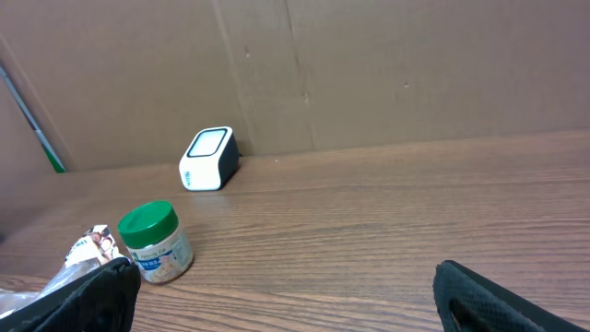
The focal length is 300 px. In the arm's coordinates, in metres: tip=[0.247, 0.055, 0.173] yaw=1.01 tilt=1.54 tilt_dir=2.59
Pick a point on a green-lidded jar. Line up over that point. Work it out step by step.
Green-lidded jar: at (150, 227)
Spot straight below the gripper: below the image
Error right in the image ≈ -0.189 m
Error up in the image ≈ 0.205 m
Image right, in the arm's axes = (cos(yaw), sin(yaw)) = (cos(1.01), sin(1.01)) = (0.532, 0.847)
Image up, in the arm's axes = (-sin(yaw), cos(yaw)) = (-0.847, 0.532)
Move = error right × image right + error up × image up = -0.189 × (0.532, 0.847) + 0.205 × (-0.847, 0.532) = (-0.274, -0.051) m
Target = tip + move = (0.247, 0.055) + (-0.274, -0.051) = (-0.027, 0.004) m
Distance to move = √((-0.274)² + (-0.051)²) = 0.279 m
Lined up already (within 0.02 m)? 0.279 ≥ 0.02, so no
